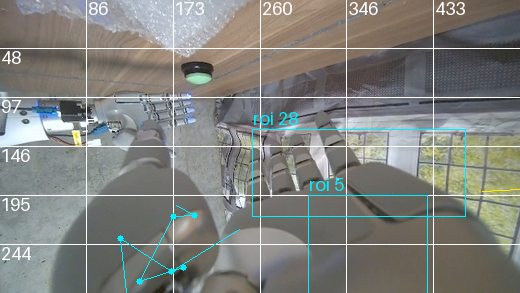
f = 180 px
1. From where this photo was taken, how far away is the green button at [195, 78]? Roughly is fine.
496 millimetres.
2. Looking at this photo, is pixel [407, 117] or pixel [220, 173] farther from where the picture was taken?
Pixel [220, 173].
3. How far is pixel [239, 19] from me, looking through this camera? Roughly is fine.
312 millimetres.
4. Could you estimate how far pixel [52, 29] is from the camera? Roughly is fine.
288 millimetres.
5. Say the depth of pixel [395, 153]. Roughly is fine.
489 millimetres.
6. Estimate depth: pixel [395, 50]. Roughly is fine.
498 millimetres.
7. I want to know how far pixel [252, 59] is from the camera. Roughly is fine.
498 millimetres.
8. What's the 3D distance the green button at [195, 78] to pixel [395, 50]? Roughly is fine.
554 millimetres.
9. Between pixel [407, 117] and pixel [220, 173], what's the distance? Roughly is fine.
959 millimetres.
